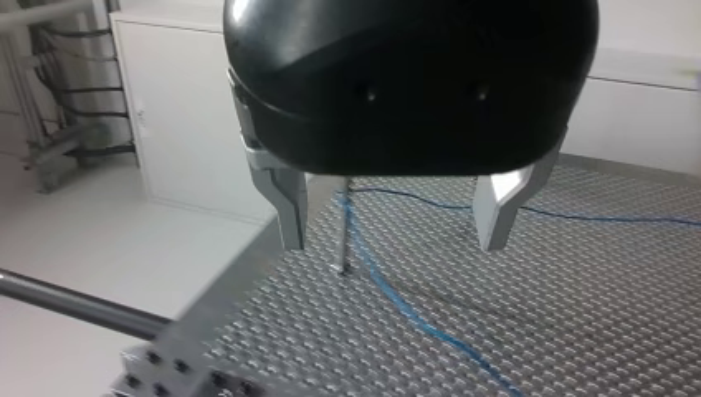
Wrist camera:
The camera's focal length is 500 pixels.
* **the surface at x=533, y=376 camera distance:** 48.5 centimeters.
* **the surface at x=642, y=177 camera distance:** 86.1 centimeters.
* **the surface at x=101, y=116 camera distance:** 211.6 centimeters.
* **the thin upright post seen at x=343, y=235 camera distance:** 57.9 centimeters.
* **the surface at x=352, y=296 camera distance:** 56.8 centimeters.
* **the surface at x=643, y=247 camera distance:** 68.0 centimeters.
